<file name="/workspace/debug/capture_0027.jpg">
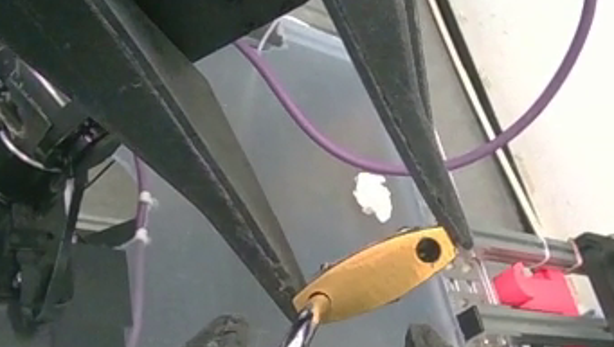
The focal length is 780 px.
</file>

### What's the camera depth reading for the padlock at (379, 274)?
16.7 centimetres

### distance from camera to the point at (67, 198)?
57.3 centimetres

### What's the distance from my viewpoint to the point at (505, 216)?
252.1 centimetres

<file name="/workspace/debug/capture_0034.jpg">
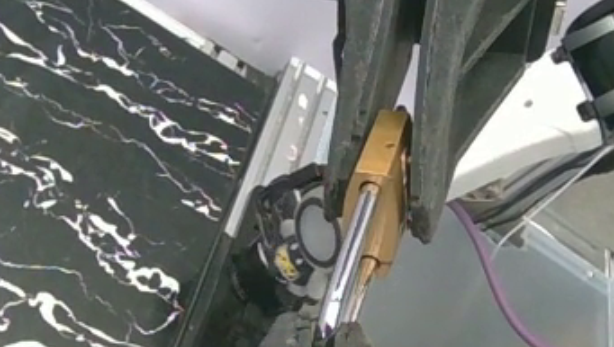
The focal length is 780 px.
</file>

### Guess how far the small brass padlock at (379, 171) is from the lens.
16.9 centimetres

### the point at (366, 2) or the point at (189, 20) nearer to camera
the point at (366, 2)

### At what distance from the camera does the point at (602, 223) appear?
251.4 centimetres

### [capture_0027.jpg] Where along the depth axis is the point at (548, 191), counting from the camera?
258.6 centimetres

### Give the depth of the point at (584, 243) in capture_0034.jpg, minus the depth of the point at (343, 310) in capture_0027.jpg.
84.8 centimetres

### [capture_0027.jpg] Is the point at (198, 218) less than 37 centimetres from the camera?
no

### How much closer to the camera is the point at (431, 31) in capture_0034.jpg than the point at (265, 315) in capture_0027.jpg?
48.2 centimetres

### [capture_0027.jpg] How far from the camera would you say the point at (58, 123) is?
48.5 centimetres

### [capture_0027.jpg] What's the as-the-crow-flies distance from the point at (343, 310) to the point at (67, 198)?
44.3 centimetres

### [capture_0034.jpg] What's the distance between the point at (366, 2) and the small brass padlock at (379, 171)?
3.8 centimetres

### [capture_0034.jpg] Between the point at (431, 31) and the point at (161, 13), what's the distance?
67.7 centimetres

